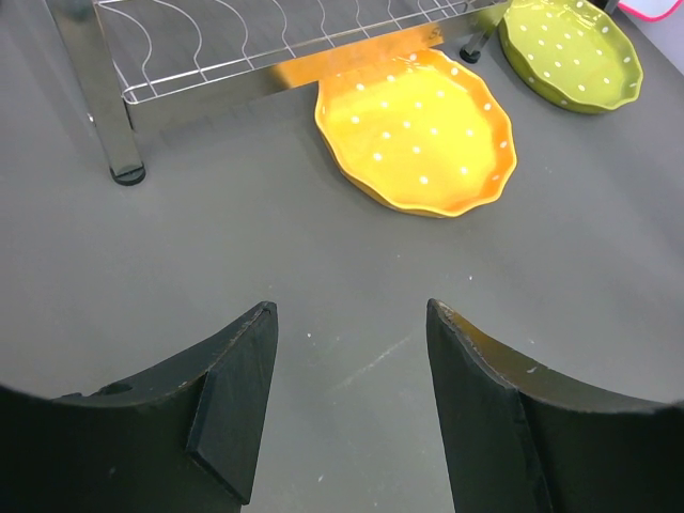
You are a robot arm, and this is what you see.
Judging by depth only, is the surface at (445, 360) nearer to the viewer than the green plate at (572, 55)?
Yes
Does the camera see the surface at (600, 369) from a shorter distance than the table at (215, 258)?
No
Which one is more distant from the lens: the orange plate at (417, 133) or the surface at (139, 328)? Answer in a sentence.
From the camera's viewpoint, the farther of the orange plate at (417, 133) and the surface at (139, 328) is the orange plate at (417, 133).
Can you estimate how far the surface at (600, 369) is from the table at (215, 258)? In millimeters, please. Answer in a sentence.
In the real scene, the table at (215, 258) and the surface at (600, 369) are separated by 332mm, point to point.
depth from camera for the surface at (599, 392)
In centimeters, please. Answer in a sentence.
In this image, the depth of the surface at (599, 392) is roughly 7.0cm.
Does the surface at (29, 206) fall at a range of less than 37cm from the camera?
Yes
